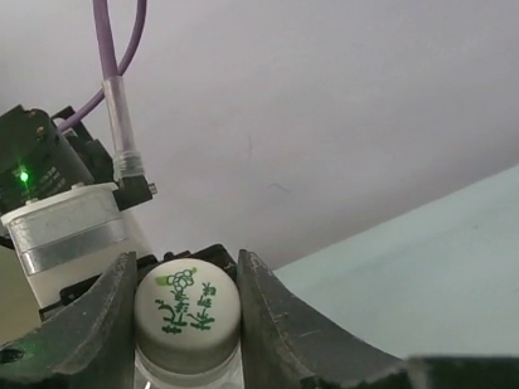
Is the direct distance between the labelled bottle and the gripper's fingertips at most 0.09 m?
Yes.
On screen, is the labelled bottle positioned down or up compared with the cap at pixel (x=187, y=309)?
Down.
